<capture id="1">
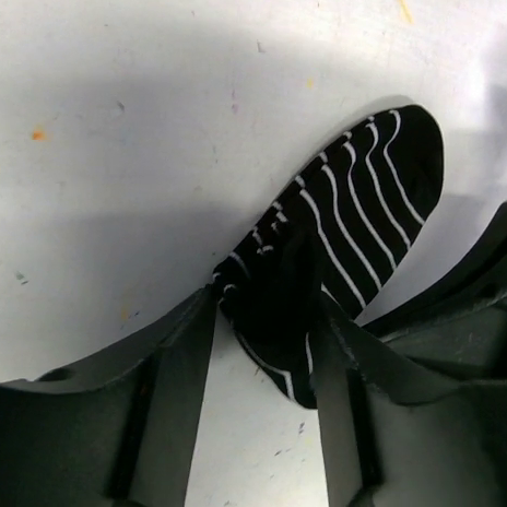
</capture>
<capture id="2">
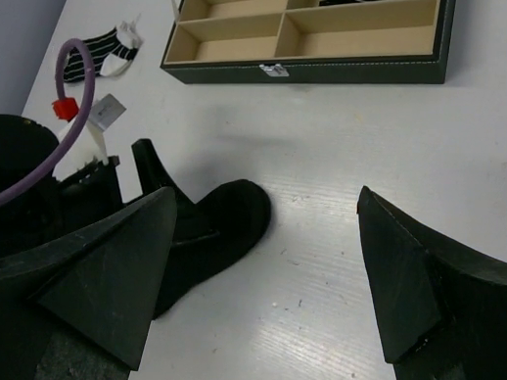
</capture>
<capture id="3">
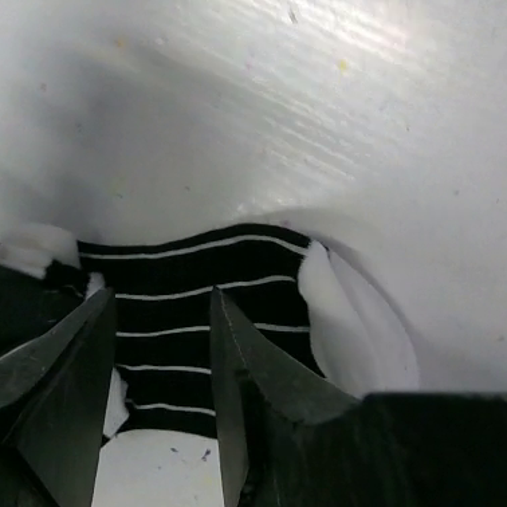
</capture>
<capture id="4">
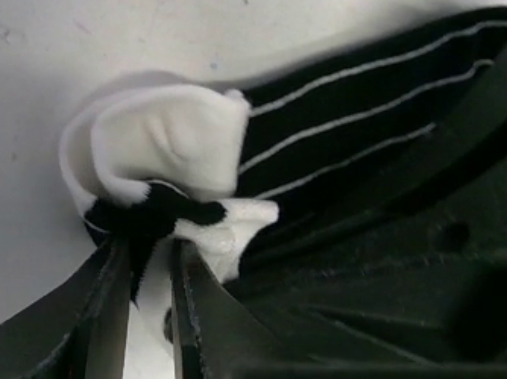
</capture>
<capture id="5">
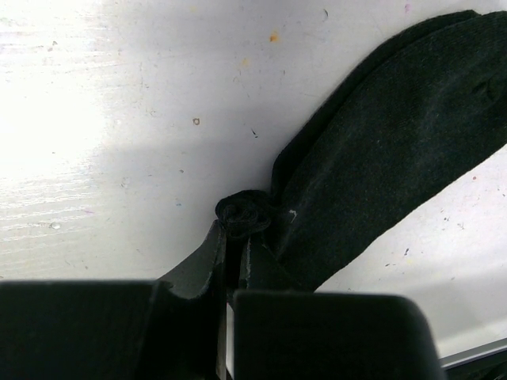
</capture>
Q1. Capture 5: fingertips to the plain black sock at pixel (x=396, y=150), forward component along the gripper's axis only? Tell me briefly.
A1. Around 3.6 cm forward.

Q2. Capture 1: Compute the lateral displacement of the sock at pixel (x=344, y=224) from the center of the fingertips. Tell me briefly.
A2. Something like 3.2 cm to the right.

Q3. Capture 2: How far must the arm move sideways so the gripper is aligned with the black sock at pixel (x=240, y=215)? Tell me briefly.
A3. About 3.6 cm to the left.

